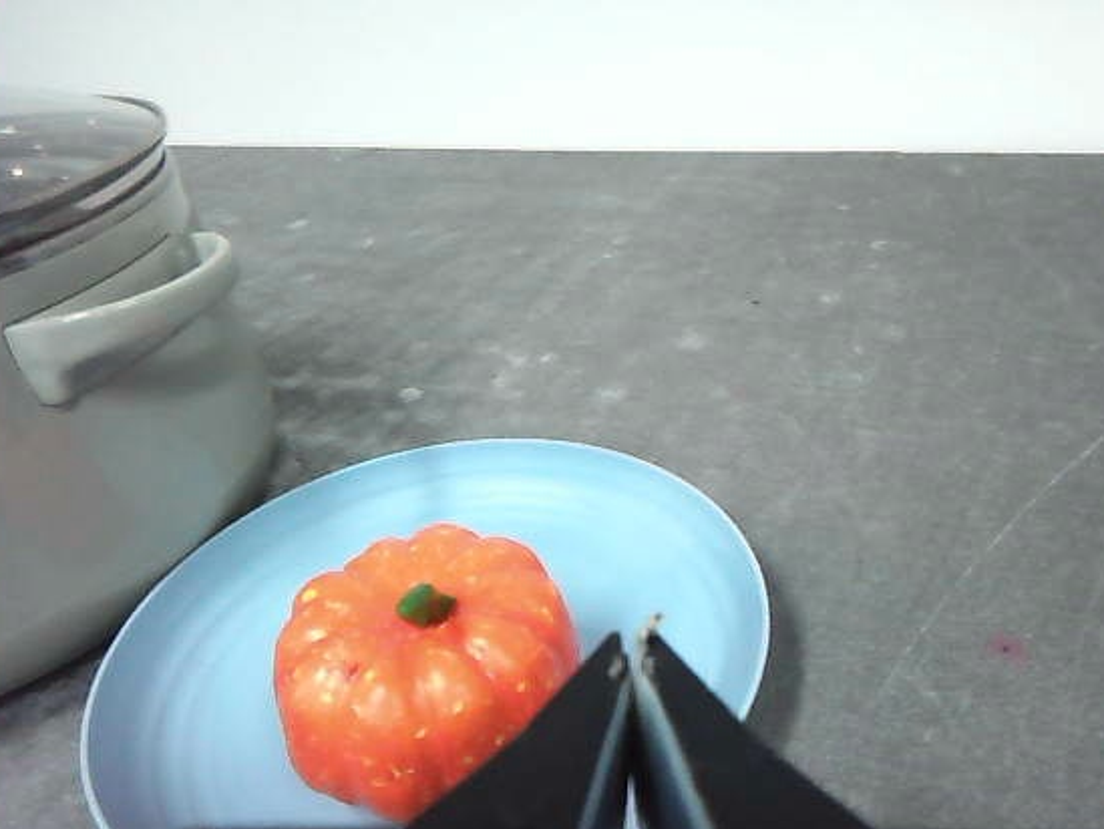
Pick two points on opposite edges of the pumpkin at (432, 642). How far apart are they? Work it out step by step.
Physical size: about 7.8 cm
Endpoints: (289, 755), (538, 561)
Size in the image = sqrt((538 - 289)^2 + (755 - 561)^2) = 316 px
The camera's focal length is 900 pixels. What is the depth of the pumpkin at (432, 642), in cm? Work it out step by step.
Depth = focal length * physical size / size in the image = 900 * 7.8 / 316 = 22.2 cm
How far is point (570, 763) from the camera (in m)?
0.09
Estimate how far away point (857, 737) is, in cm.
26.0
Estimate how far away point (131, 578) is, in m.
0.29
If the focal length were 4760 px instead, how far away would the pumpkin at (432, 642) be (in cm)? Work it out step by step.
Depth = focal length * physical size / size in the image = 4760 * 7.8 / 316 = 117.5 cm
